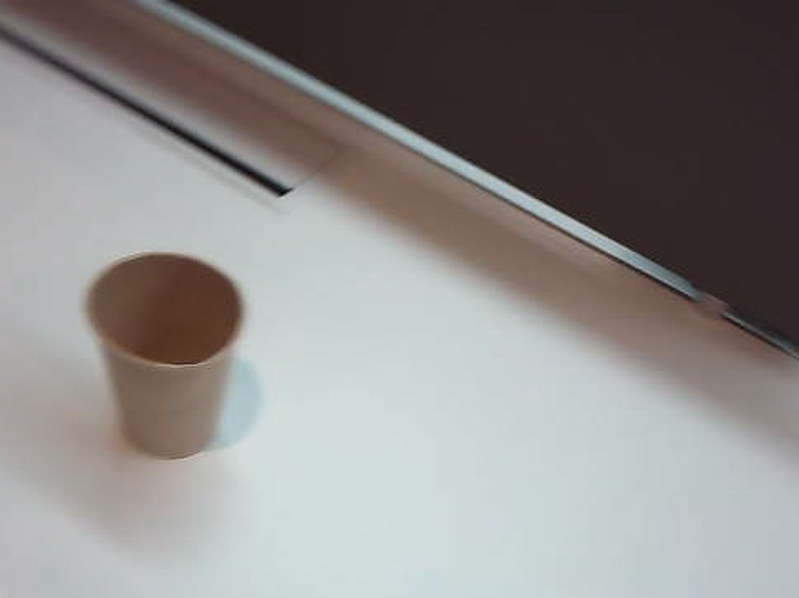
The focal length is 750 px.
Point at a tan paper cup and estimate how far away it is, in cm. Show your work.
Location: (163, 310)
Endpoints: (148, 254), (206, 445)
Size in pixels = sqrt((206 - 148)^2 + (445 - 254)^2) = 200 px
Actual size: about 10.5 cm
Distance from the camera = focal length * actual size / size in pixels = 750 * 10.5 / 200 = 39.4 cm
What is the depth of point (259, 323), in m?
0.490
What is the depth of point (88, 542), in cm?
37.2
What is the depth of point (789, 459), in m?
0.518
